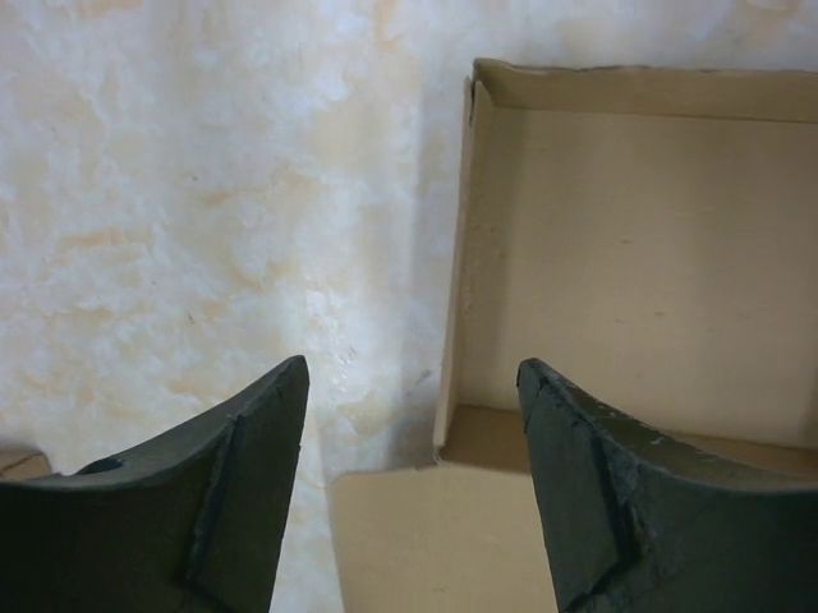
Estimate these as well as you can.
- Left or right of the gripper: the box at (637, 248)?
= right
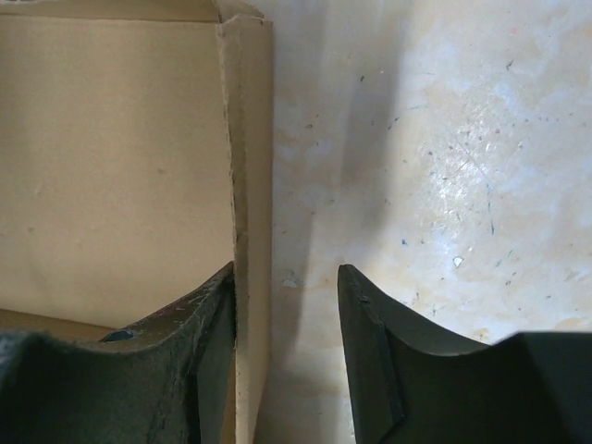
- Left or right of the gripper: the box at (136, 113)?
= left
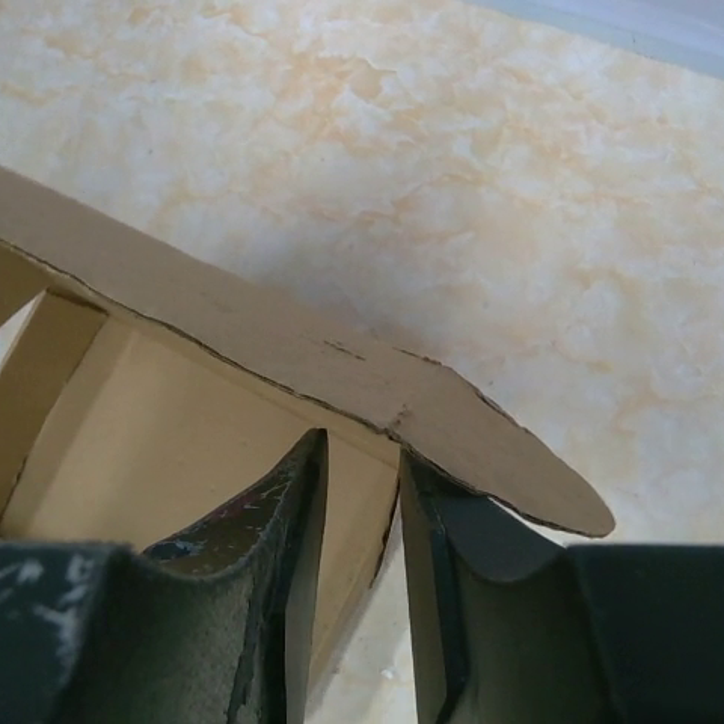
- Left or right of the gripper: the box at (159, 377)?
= left
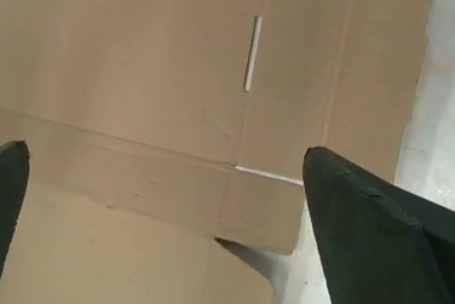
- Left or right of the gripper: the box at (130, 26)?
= left
